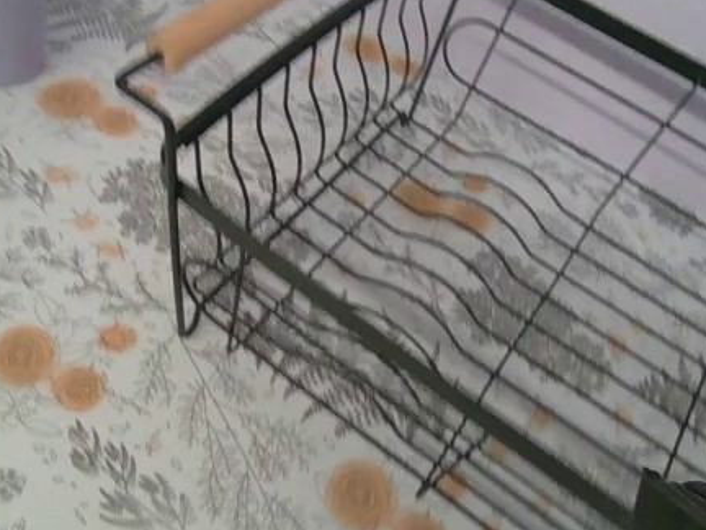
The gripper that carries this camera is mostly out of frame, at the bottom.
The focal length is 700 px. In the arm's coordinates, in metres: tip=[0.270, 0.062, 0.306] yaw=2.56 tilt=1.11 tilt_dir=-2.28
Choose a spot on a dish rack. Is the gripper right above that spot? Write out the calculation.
Dish rack: at (445, 239)
Spot straight below the gripper: below the picture
Offset right in the picture ≈ 0.156 m
Offset up in the picture ≈ 0.312 m
Picture right, in the arm's axes = (cos(yaw), sin(yaw)) = (cos(2.56), sin(2.56)) = (-0.836, 0.549)
Picture up, in the arm's axes = (-sin(yaw), cos(yaw)) = (-0.549, -0.836)
Move = offset right × picture right + offset up × picture up = 0.156 × (-0.836, 0.549) + 0.312 × (-0.549, -0.836) = (-0.302, -0.175) m
Target = tip + move = (0.270, 0.062) + (-0.302, -0.175) = (-0.032, -0.113) m
Length of the move = √((-0.302)² + (-0.175)²) = 0.349 m
Lined up (within 0.02 m)? 0.349 ≥ 0.02, so no
